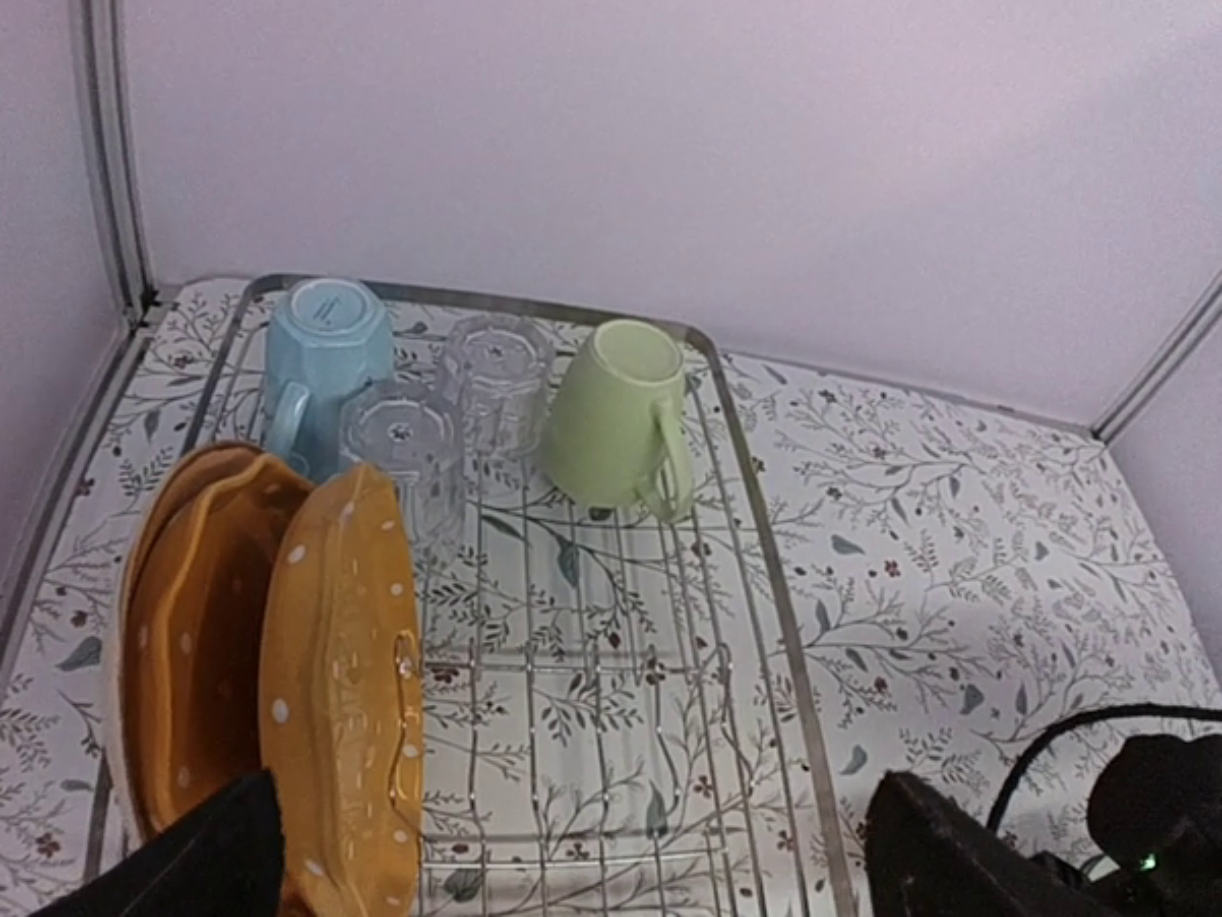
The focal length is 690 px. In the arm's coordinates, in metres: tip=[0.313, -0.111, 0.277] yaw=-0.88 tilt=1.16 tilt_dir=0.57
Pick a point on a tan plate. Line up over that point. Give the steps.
Tan plate: pixel (332, 608)
Spot straight below the gripper: (436, 909)
Error right in the image ≈ -0.051 m
Error up in the image ≈ 0.070 m
Image right, in the arm's axes = (cos(yaw), sin(yaw)) = (cos(-0.88), sin(-0.88)) = (0.637, -0.771)
Image up, in the arm's axes = (-sin(yaw), cos(yaw)) = (0.771, 0.637)
Move = error right × image right + error up × image up = -0.051 × (0.637, -0.771) + 0.070 × (0.771, 0.637) = (0.021, 0.084) m
New position = tip + move = (0.313, -0.111) + (0.021, 0.084) = (0.334, -0.027) m
Distance to move = √(0.021² + 0.084²) = 0.087 m
Lined up already (within 0.02 m)? 0.087 ≥ 0.02, so no
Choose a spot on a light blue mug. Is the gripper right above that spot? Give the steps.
Light blue mug: pixel (328, 330)
Spot straight below the gripper: (436, 909)
Error right in the image ≈ -0.096 m
Error up in the image ≈ 0.254 m
Image right, in the arm's axes = (cos(yaw), sin(yaw)) = (cos(-0.88), sin(-0.88)) = (0.637, -0.771)
Image up, in the arm's axes = (-sin(yaw), cos(yaw)) = (0.771, 0.637)
Move = error right × image right + error up × image up = -0.096 × (0.637, -0.771) + 0.254 × (0.771, 0.637) = (0.135, 0.236) m
New position = tip + move = (0.313, -0.111) + (0.135, 0.236) = (0.448, 0.125) m
Distance to move = √(0.135² + 0.236²) = 0.272 m
Lined up (within 0.02 m)? 0.272 ≥ 0.02, so no
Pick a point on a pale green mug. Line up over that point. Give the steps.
Pale green mug: pixel (613, 448)
Spot straight below the gripper: (436, 909)
Error right in the image ≈ 0.073 m
Error up in the image ≈ 0.253 m
Image right, in the arm's axes = (cos(yaw), sin(yaw)) = (cos(-0.88), sin(-0.88)) = (0.637, -0.771)
Image up, in the arm's axes = (-sin(yaw), cos(yaw)) = (0.771, 0.637)
Move = error right × image right + error up × image up = 0.073 × (0.637, -0.771) + 0.253 × (0.771, 0.637) = (0.242, 0.105) m
New position = tip + move = (0.313, -0.111) + (0.242, 0.105) = (0.555, -0.006) m
Distance to move = √(0.242² + 0.105²) = 0.264 m
Lined up already (within 0.02 m)? 0.264 ≥ 0.02, so no
